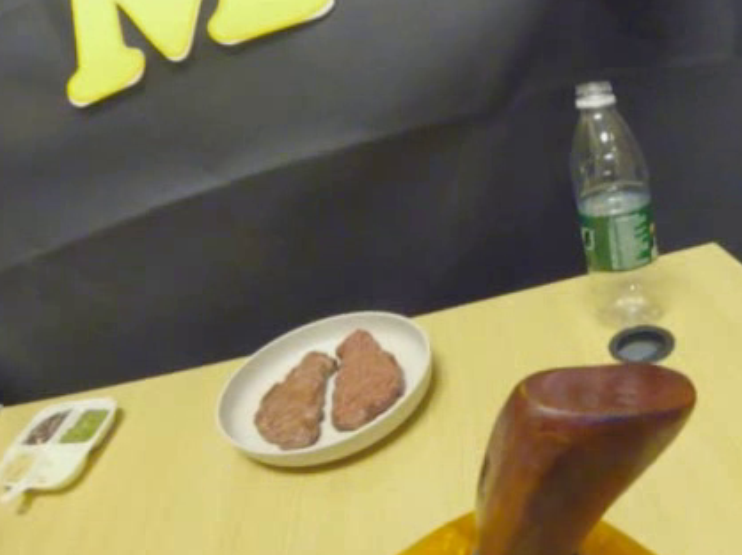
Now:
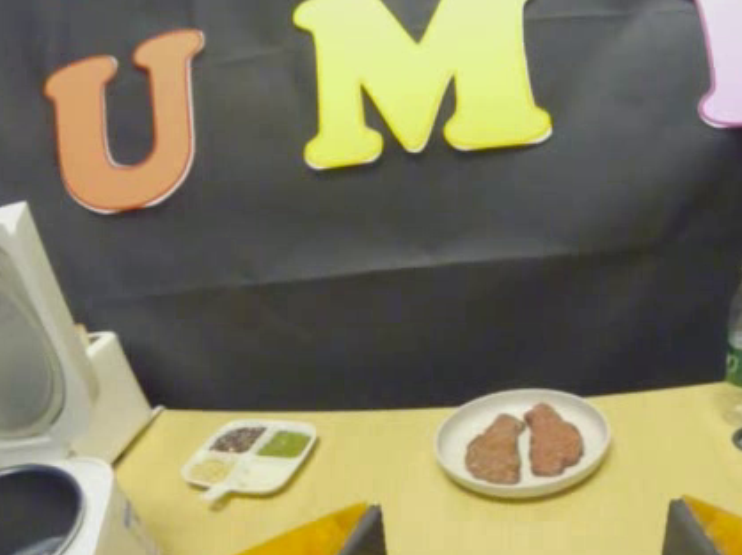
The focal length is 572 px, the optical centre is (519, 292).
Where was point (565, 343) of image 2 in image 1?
[402, 250]
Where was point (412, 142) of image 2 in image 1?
[175, 50]
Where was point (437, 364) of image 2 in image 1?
[253, 302]
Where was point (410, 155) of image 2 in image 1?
[176, 65]
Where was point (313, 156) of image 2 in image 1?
[76, 93]
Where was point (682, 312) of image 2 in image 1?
[542, 190]
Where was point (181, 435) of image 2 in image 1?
[6, 432]
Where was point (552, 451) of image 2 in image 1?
[360, 394]
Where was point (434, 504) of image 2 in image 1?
[213, 485]
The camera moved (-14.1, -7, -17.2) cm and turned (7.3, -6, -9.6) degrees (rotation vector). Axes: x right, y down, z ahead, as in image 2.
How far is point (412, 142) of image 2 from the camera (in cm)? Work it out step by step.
Match in image 1: (175, 50)
Lens distortion: too large to triangulate
Estimated depth ~ 78.0 cm
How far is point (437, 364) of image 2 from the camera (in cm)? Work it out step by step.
Match in image 1: (253, 302)
Lens distortion: too large to triangulate
Estimated depth ~ 85.9 cm
